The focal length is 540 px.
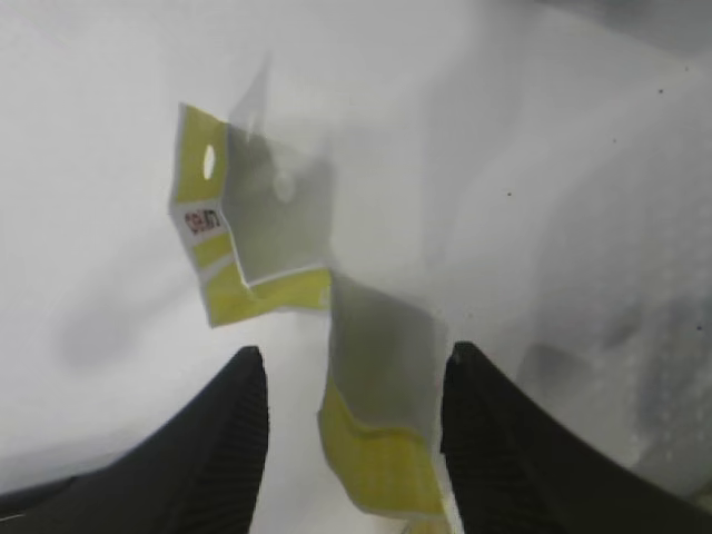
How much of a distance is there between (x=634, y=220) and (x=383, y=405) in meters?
0.084

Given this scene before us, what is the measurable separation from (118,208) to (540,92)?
4.49 inches

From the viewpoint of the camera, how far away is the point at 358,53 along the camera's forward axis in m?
0.140

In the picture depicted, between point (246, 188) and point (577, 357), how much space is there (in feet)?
0.333

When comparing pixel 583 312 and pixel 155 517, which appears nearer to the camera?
pixel 155 517

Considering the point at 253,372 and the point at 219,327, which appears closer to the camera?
the point at 253,372

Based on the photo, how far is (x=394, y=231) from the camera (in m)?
0.147

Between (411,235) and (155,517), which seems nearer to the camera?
(155,517)

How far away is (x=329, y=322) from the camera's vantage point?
0.492 ft

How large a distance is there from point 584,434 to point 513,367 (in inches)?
1.11

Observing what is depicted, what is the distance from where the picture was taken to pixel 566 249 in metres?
0.148

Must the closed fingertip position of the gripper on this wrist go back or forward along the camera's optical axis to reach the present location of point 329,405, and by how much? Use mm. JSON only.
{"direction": "forward", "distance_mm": 31}

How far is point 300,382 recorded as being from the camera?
0.152 meters

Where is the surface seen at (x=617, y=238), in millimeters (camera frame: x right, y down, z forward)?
(70, -2, 147)

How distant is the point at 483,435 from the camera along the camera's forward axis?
0.091 m

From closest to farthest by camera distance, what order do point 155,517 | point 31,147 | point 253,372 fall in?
point 155,517 < point 253,372 < point 31,147

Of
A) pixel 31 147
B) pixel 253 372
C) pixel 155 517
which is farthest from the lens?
pixel 31 147

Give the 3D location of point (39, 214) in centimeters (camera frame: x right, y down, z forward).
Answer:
(-8.4, -0.8, 14.5)

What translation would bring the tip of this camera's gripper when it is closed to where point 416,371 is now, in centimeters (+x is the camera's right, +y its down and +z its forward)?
(1.8, 0.9, 3.1)

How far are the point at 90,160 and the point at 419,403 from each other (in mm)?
110

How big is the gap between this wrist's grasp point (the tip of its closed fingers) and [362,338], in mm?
30

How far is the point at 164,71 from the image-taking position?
0.140 metres

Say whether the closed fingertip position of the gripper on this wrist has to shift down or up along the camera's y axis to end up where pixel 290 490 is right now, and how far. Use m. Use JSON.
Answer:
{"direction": "down", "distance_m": 0.044}

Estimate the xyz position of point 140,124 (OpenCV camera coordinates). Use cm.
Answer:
(-5.6, -3.2, 14.2)

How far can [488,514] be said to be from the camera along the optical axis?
0.294 ft

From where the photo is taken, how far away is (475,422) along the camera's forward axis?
0.312 ft

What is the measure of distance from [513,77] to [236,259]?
0.087m
